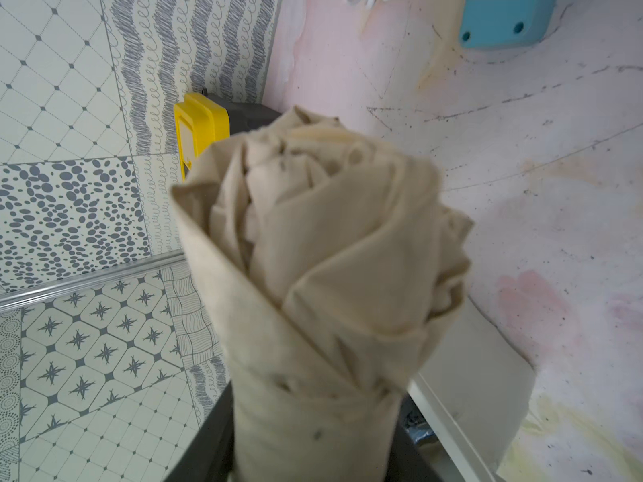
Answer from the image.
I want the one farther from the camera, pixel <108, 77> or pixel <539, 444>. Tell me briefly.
Of the two, pixel <108, 77> and pixel <539, 444>, the farther is pixel <108, 77>.
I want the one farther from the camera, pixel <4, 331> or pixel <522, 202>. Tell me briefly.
Of the two, pixel <4, 331> and pixel <522, 202>, the farther is pixel <4, 331>.
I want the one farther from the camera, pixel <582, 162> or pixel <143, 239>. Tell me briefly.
Of the two, pixel <582, 162> and pixel <143, 239>, the farther is pixel <143, 239>.
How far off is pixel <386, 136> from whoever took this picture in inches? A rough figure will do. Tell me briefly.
Pixel <386, 136> sits 13 inches from the camera.
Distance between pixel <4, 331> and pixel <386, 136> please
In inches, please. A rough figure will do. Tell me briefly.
Straight-line distance, pixel <4, 331> to pixel <386, 136>: 39 inches.
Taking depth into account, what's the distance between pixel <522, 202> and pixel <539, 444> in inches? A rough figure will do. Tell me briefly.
The real-world distance between pixel <522, 202> and pixel <539, 444> is approximately 9 inches.
